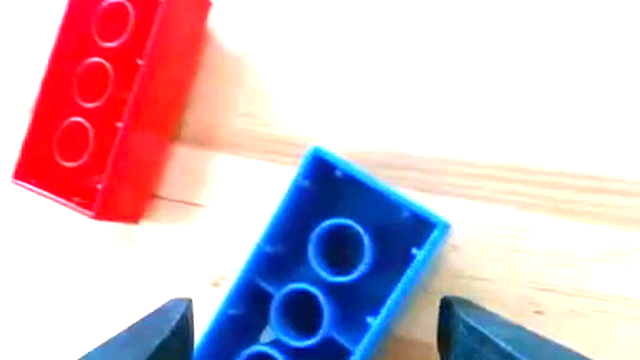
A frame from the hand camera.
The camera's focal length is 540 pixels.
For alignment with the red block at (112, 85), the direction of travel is left.
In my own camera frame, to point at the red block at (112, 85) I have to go up.
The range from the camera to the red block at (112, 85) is 134 mm.
